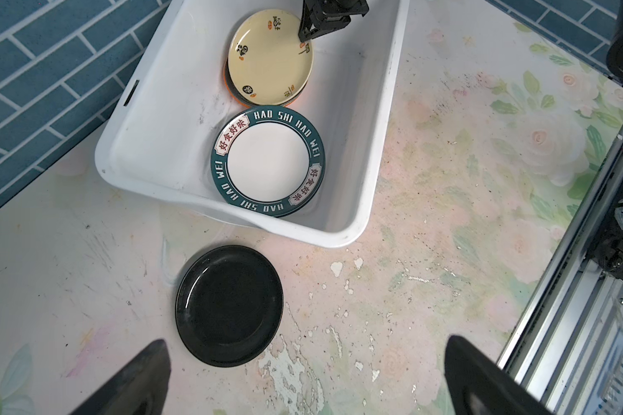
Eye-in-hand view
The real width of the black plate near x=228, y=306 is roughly 149 millimetres.
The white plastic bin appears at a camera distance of 375 millimetres.
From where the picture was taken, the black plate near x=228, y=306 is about 402 millimetres away.
